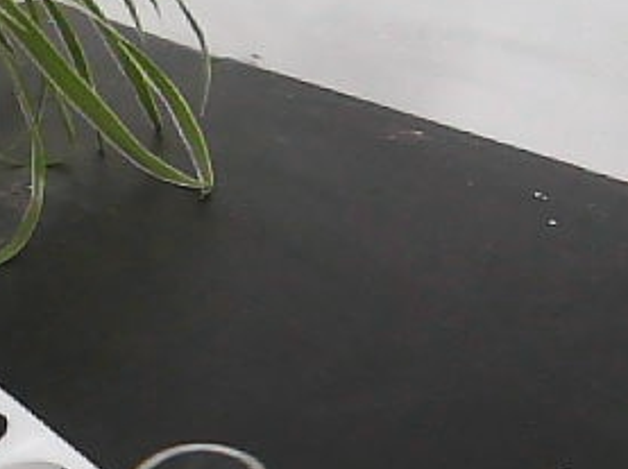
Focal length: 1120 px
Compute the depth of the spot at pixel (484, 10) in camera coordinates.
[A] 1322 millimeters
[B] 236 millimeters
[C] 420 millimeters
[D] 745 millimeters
D
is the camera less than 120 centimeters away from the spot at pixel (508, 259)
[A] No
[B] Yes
B
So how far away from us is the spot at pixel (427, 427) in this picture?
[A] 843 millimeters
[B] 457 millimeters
B
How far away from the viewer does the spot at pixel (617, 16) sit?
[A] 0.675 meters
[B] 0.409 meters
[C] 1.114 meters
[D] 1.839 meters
A
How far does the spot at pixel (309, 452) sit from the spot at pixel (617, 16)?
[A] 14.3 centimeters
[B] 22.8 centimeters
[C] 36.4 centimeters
C
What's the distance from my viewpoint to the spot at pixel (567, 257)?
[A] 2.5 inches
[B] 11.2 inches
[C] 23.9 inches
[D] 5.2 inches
C
